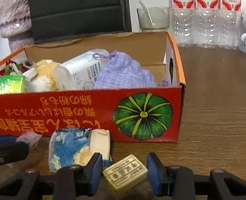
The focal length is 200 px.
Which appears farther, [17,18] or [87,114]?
[17,18]

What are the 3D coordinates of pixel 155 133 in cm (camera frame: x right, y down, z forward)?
(3.3, 3.4, 20.6)

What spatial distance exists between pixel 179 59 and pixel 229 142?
11.1cm

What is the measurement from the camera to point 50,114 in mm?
211

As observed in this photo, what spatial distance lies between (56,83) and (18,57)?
0.18 metres

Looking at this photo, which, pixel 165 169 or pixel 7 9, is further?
pixel 7 9

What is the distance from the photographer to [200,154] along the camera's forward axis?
0.19 metres

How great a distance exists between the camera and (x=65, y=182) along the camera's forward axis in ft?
0.26

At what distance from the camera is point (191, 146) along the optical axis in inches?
7.99

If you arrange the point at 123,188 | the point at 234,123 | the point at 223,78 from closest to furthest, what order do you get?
1. the point at 123,188
2. the point at 234,123
3. the point at 223,78

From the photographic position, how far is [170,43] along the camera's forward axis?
313mm

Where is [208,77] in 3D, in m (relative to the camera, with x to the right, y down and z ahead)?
(0.155, -0.043, 0.342)

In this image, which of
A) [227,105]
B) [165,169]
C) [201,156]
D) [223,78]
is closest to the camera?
[165,169]

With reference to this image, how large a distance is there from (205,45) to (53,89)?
0.40m

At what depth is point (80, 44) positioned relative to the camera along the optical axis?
1.295 ft

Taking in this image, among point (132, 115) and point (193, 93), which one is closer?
point (132, 115)

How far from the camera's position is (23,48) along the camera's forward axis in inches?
16.23

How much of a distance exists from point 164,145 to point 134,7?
0.43 m

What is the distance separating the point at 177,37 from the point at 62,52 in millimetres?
289

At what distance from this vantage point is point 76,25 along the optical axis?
463 millimetres

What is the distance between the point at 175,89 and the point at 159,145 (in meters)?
0.07

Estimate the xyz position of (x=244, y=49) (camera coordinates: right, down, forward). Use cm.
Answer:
(31.9, -13.6, 45.2)

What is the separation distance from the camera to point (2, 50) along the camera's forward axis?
67.4cm
